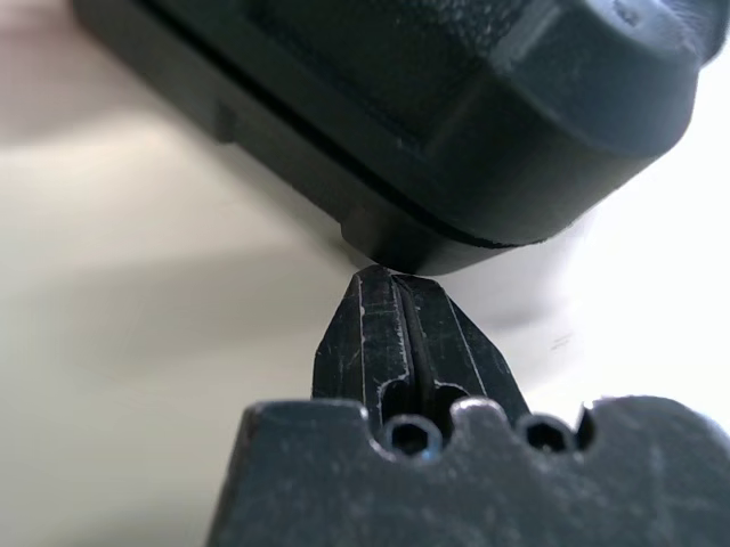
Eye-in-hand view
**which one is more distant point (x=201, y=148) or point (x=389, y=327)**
Point (x=201, y=148).

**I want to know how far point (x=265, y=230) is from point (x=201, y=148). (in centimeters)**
About 2.7 cm.

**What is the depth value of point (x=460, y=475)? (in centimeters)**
About 4.7 cm.

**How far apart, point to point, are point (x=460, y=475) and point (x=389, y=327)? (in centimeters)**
About 2.8 cm.

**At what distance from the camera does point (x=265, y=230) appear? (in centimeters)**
About 11.1 cm.

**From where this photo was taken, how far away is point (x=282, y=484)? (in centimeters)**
About 4.5 cm.

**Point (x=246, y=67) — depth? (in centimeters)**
About 7.2 cm.

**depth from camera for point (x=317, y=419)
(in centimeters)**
About 5.2 cm.

